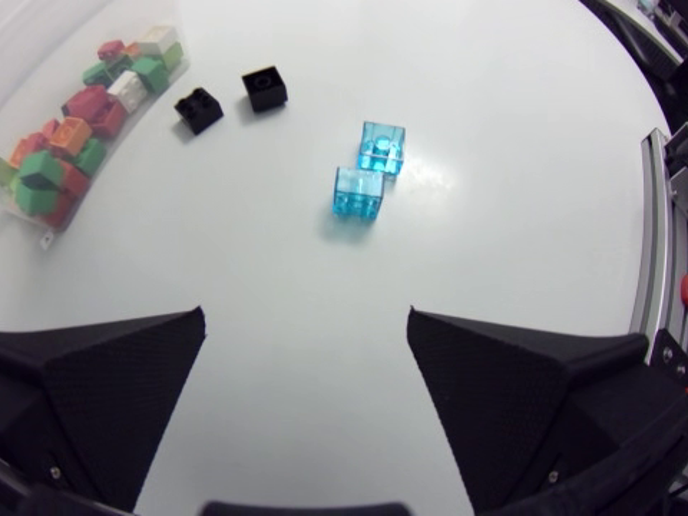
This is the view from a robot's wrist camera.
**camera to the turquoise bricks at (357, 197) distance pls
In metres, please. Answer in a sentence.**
From where the picture was taken, the turquoise bricks at (357, 197) is about 0.204 metres away.

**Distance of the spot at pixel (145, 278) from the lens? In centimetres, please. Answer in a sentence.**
From where the picture was taken, the spot at pixel (145, 278) is about 20.8 centimetres away.

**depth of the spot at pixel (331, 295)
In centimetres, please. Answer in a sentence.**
Along the camera's viewing axis, the spot at pixel (331, 295) is 21.2 centimetres out.

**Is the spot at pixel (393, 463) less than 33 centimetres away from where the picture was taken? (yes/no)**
yes

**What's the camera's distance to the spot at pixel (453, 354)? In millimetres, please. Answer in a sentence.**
Along the camera's viewing axis, the spot at pixel (453, 354) is 81 millimetres out.

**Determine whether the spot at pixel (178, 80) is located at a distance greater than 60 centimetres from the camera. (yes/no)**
no

